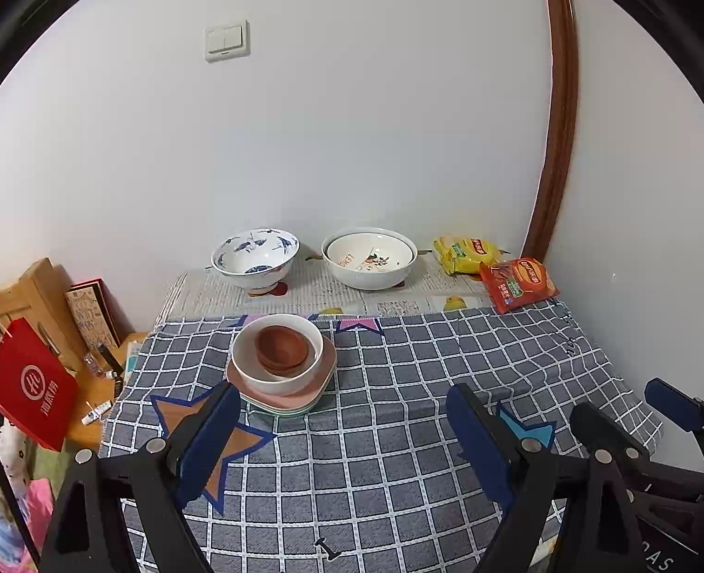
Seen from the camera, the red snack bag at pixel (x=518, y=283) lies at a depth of 53 centimetres.
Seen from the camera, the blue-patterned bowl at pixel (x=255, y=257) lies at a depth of 62 centimetres.
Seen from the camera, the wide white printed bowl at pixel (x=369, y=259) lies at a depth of 65 centimetres.
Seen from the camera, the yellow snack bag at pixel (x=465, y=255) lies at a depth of 62 centimetres.
